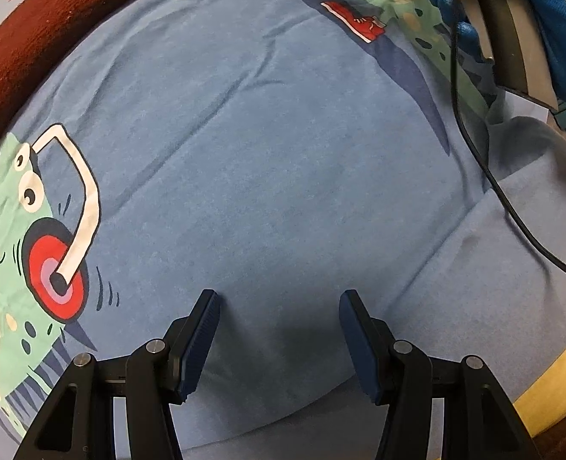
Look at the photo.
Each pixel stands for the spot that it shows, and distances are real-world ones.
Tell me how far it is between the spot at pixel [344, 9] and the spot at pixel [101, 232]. 44.8 centimetres.
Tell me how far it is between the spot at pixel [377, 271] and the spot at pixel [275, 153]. 16.6 centimetres.
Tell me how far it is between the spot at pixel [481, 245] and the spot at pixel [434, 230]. 7.0 centimetres.
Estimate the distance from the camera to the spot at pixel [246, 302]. 25.4 centimetres.
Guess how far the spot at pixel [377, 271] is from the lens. 26.7 centimetres.
